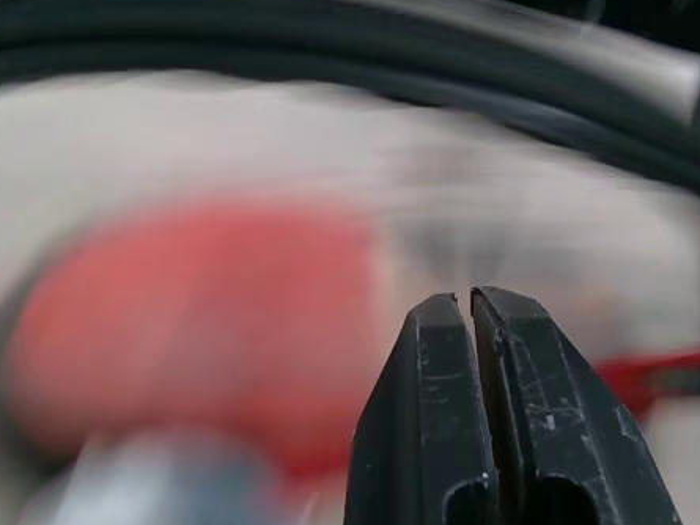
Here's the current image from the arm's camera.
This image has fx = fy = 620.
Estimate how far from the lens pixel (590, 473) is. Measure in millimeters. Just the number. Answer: 60
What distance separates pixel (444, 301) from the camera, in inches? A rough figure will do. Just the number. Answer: 4
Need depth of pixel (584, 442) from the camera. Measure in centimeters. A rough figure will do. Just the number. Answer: 6
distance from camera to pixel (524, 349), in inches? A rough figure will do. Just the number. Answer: 3
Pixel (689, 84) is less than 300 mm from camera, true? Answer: No
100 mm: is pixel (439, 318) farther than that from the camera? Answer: No
